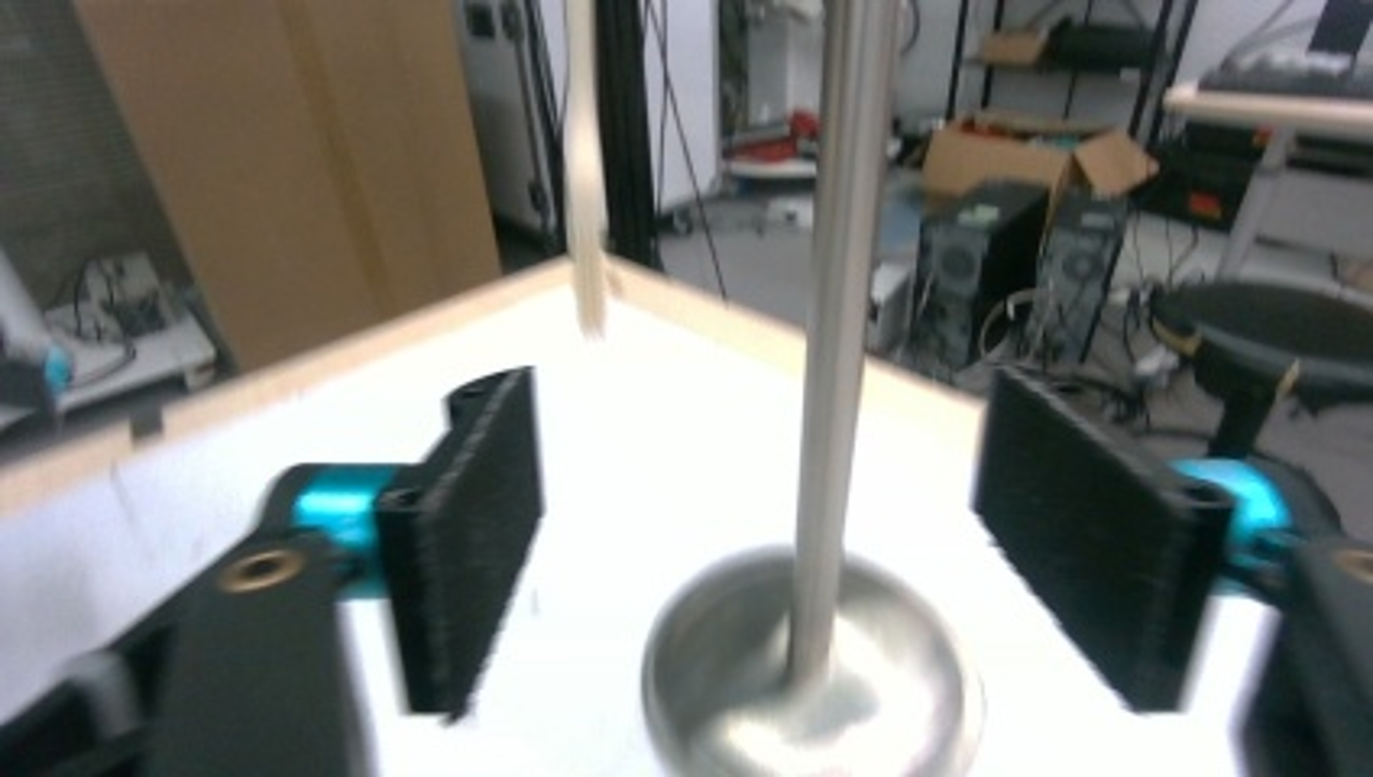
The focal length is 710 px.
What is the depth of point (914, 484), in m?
0.42
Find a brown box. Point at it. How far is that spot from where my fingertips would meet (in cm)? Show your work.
Where the fingertips would meet: at (741, 428), depth ≈ 11.2 cm
Brown box: at (293, 98), depth ≈ 161.3 cm
Forward = object depth - fingertip depth = 161.3 - 11.2 = 150.1 cm
Right of the fingertips ≈ -91.6 cm
Down from the fingertips ≈ -67.3 cm
Distance = √(forward² + right² + down²) = √(150.1² + (-91.6)² + (-67.3)²) = 188.3 cm
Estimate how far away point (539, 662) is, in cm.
32.7
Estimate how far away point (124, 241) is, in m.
2.05
